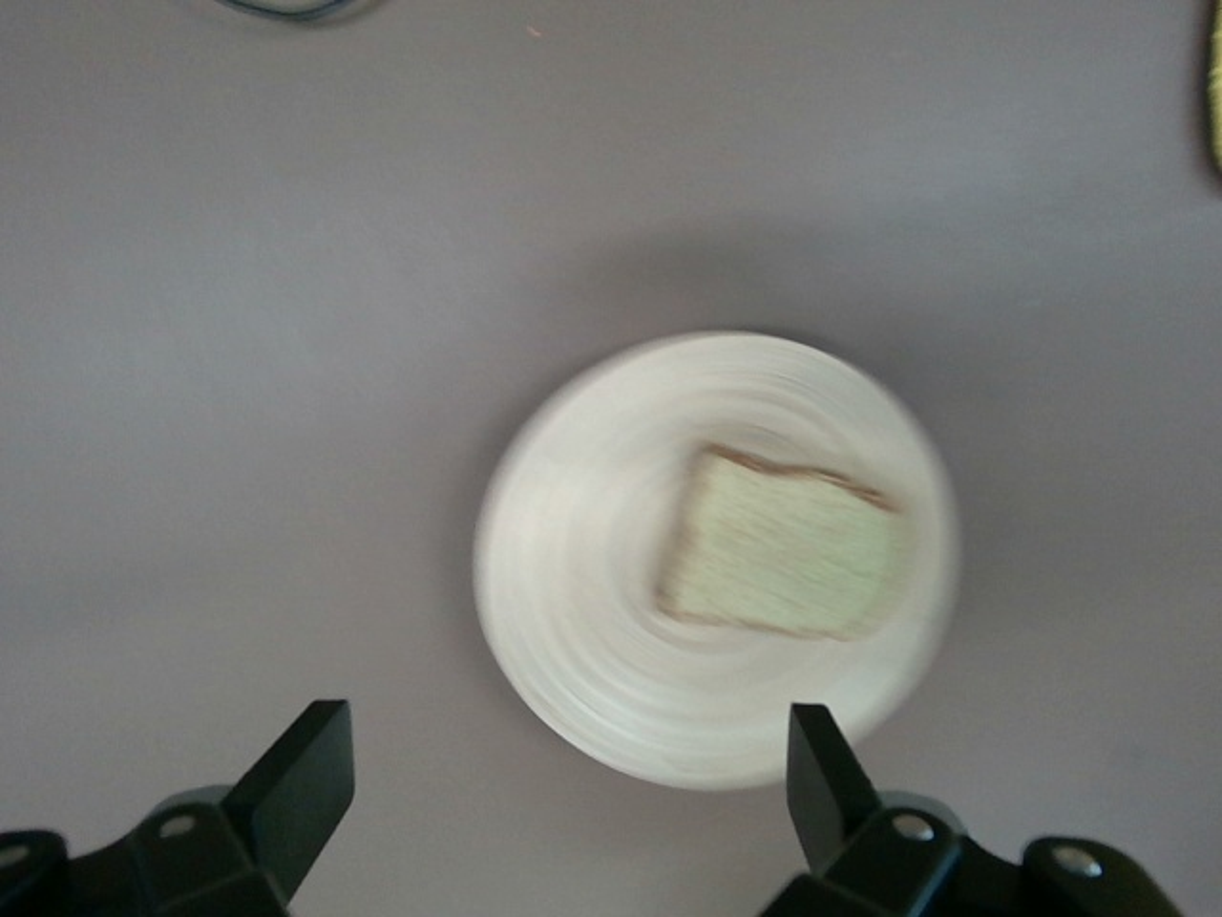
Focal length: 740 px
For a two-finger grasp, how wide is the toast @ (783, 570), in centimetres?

Roughly 15.2 centimetres.

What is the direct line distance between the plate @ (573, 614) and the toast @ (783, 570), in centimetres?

Roughly 13.8 centimetres.

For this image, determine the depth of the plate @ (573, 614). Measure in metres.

Roughly 0.481 metres.

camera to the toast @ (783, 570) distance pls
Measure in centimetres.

Roughly 47.5 centimetres.

